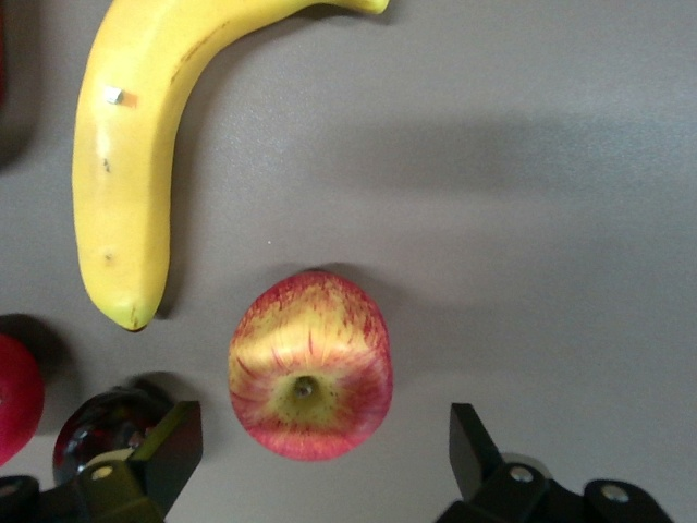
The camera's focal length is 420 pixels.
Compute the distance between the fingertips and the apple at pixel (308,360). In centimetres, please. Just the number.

3.1

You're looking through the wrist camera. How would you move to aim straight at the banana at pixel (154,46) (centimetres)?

left by 6.3, up by 14.4

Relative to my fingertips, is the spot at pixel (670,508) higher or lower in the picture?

lower

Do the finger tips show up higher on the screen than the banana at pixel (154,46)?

no

